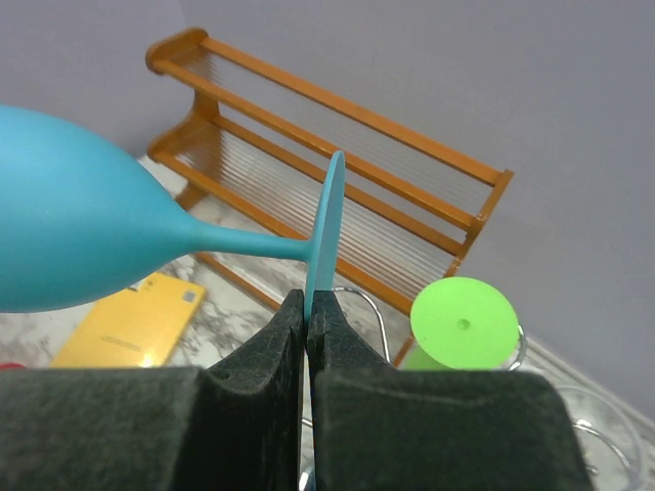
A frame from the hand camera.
the surface at [546, 116] z distance from camera	18.4 inches.
the surface at [636, 341] camera depth	21.6 inches.
the surface at [54, 48] z-depth	25.7 inches.
the surface at [84, 324] to the surface at [627, 128] depth separation	7.1 inches.
the surface at [204, 56] or the surface at [395, 147] in front	The surface at [395, 147].
